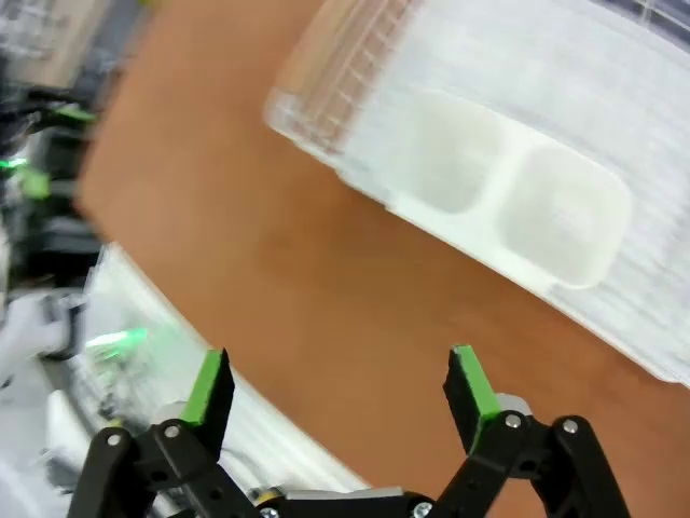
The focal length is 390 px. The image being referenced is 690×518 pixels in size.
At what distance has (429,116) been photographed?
22.9 centimetres

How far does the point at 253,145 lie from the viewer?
48.4 cm

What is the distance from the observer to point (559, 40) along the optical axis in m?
0.32

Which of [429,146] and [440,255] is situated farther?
[440,255]

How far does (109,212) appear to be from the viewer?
634 mm

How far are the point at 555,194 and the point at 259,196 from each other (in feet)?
1.18

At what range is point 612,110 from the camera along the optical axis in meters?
0.30

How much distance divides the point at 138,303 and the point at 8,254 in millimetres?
1245

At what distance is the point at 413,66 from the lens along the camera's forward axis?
0.39 metres

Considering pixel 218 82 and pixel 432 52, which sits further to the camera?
pixel 218 82

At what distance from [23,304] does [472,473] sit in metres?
0.74

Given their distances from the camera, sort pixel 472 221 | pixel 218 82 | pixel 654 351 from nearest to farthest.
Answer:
1. pixel 472 221
2. pixel 654 351
3. pixel 218 82

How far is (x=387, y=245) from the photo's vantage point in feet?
1.31

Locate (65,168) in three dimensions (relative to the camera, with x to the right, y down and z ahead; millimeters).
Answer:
(-1234, -426, 1368)

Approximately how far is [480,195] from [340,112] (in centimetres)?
26.6

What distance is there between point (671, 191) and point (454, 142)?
0.24m

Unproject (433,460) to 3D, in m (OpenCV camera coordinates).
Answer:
(0.089, 0.198, 0.359)

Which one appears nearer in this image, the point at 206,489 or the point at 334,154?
the point at 206,489

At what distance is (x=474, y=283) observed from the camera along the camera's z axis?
356mm

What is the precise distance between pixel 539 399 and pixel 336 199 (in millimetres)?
295

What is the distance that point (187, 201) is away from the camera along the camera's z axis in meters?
0.54

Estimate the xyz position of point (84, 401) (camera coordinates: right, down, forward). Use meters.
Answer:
(-0.686, 0.356, 0.821)

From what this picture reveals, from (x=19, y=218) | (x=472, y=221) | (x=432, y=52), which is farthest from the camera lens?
(x=19, y=218)
